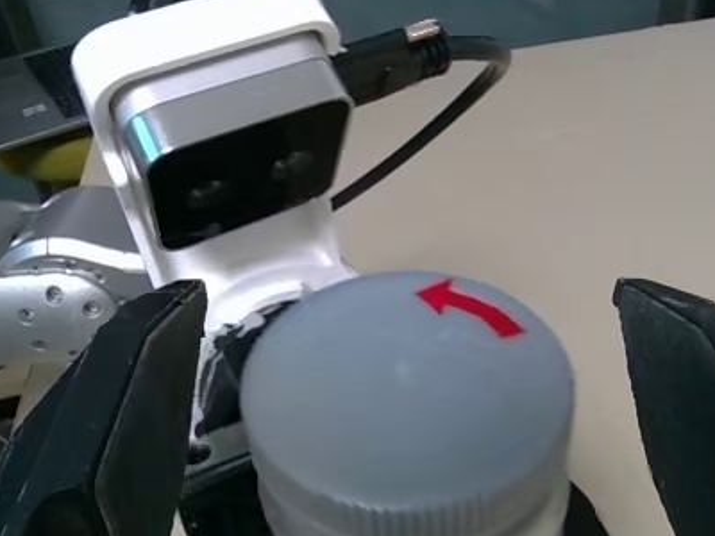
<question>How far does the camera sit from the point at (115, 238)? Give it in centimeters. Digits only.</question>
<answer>22.3</answer>
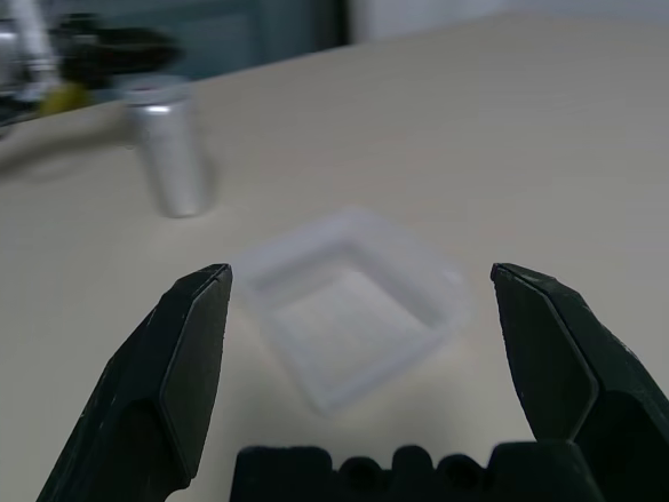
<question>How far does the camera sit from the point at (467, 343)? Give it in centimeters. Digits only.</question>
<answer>26.4</answer>
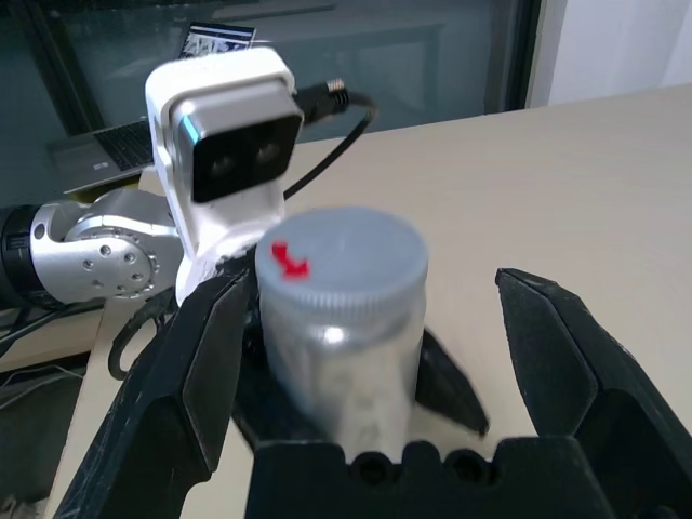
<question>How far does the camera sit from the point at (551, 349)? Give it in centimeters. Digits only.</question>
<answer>9.1</answer>
